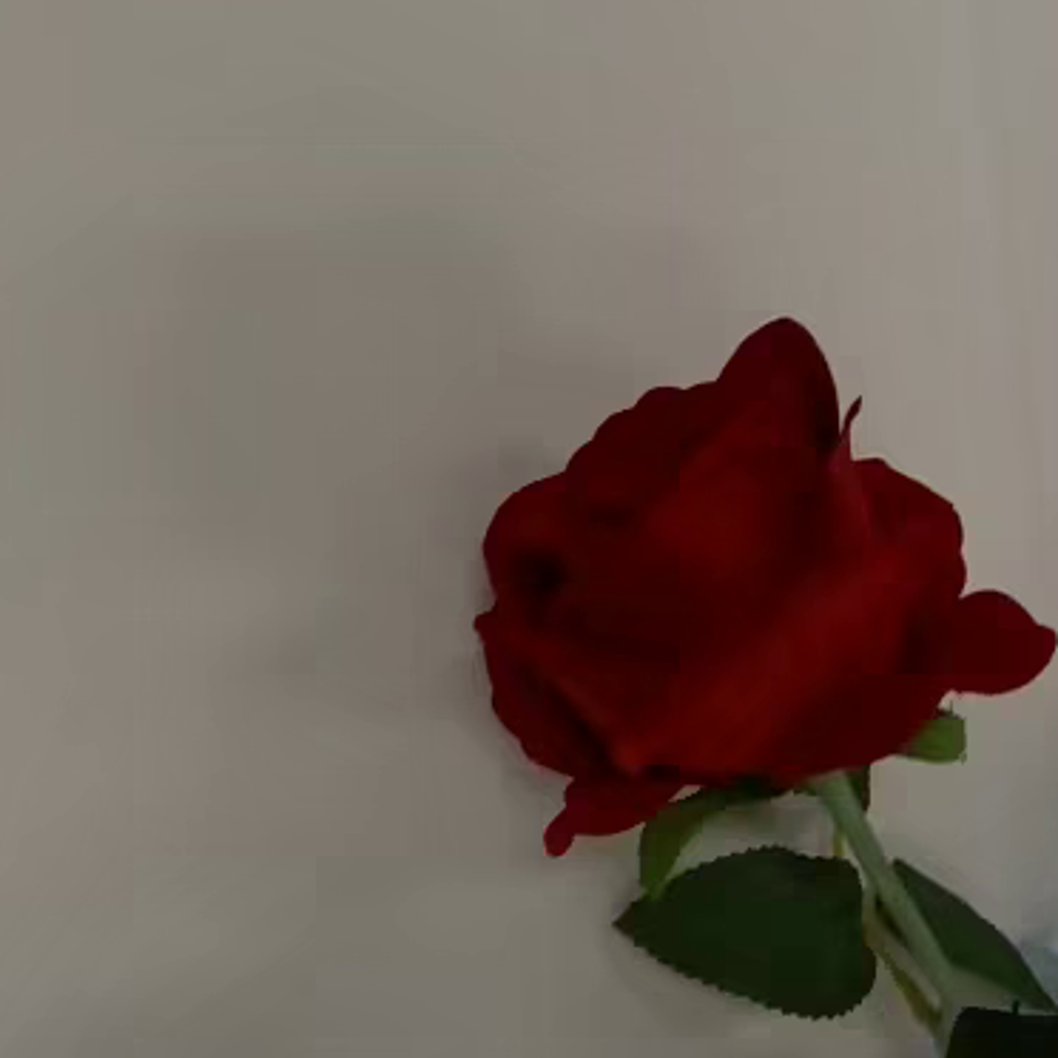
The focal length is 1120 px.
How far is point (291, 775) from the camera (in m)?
0.21
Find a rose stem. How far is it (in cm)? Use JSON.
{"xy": [885, 894], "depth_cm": 23.6}
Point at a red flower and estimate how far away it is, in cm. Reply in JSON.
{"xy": [729, 578], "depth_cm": 15.8}
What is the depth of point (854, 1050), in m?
0.25
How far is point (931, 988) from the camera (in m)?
0.25
